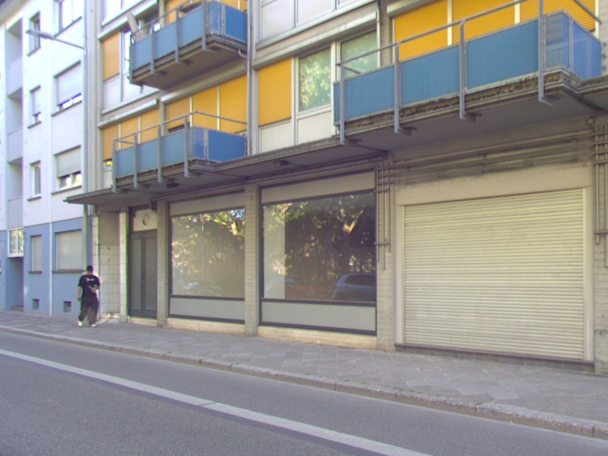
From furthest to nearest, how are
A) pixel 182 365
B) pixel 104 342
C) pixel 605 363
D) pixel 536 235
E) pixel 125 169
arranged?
pixel 125 169, pixel 104 342, pixel 182 365, pixel 536 235, pixel 605 363

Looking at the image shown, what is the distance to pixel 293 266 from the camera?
19283 mm

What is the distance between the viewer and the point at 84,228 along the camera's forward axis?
1940cm

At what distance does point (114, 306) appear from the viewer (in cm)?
1946

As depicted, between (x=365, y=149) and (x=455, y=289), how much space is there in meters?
2.88

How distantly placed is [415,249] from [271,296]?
446cm

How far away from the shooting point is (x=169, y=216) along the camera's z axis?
16240 mm

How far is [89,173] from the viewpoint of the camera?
19855mm

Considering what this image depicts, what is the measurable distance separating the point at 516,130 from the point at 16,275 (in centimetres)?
2381

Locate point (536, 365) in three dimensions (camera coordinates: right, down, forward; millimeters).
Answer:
(3473, 1989, 8214)

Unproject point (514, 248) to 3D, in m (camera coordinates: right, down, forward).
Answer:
(3.24, 0.30, 8.64)

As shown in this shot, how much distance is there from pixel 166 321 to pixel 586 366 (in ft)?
37.5

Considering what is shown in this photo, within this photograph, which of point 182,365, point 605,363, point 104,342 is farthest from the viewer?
point 104,342

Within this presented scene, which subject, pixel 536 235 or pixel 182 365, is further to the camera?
pixel 182 365

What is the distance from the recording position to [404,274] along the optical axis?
1021cm

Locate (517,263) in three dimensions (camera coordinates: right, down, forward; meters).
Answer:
(3.29, 0.52, 8.59)

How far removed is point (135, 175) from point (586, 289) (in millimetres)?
10607

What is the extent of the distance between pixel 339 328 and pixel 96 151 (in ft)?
38.8

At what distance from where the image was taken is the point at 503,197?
8866 mm

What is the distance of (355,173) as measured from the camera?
11.2m

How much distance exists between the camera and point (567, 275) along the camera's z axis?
802cm

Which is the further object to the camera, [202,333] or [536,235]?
[202,333]
